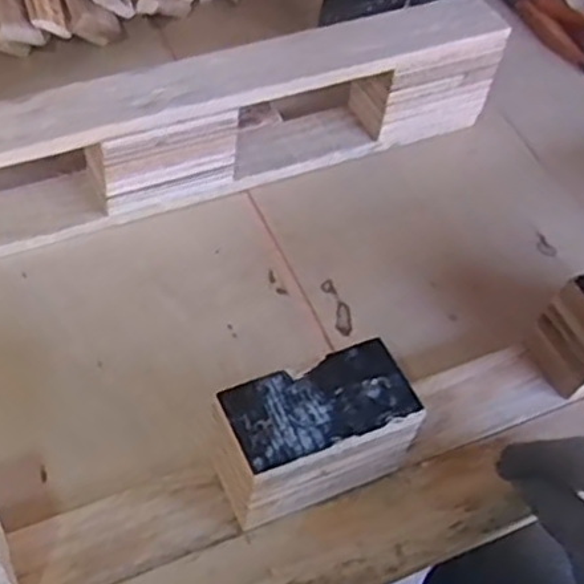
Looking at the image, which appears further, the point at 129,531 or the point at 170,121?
the point at 170,121

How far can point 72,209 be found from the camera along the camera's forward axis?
2.211 ft

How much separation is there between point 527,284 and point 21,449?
44.3 cm

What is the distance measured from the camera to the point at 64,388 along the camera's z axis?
23.72 inches

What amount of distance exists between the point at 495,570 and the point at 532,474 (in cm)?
20.1

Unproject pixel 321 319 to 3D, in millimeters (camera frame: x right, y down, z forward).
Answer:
(24, 23, 668)

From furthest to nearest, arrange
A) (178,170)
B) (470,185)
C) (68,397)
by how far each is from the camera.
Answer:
(470,185) → (178,170) → (68,397)

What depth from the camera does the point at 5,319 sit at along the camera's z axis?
0.624 metres

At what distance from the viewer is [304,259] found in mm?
696

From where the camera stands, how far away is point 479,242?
74.4cm

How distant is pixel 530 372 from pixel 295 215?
236mm

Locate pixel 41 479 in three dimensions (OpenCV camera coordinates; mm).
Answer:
(-177, 133, 551)

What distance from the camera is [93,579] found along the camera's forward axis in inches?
19.58

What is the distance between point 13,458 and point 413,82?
1.527 feet

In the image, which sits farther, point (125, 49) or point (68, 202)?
point (125, 49)

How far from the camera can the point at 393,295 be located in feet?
2.286

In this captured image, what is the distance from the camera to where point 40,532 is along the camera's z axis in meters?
0.512

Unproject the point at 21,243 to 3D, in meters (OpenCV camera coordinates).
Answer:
(-0.229, -0.041, 0.657)

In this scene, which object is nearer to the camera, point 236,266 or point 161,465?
point 161,465

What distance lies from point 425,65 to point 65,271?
1.187 feet

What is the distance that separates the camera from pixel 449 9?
0.737 m

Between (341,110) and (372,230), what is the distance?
13.6cm

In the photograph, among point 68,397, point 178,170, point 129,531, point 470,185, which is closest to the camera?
point 129,531
